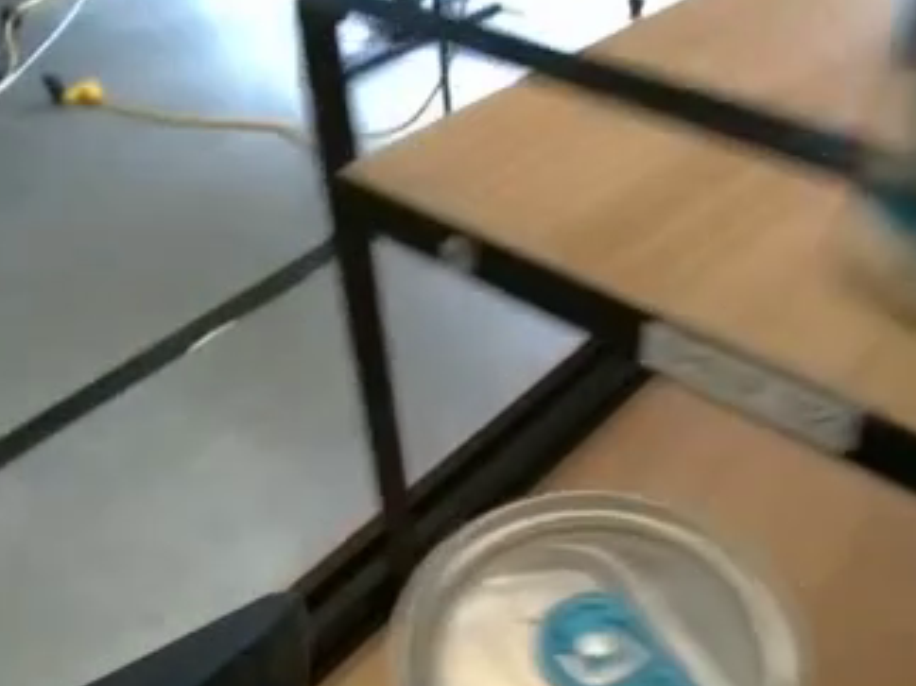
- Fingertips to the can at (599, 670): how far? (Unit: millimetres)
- 9 mm
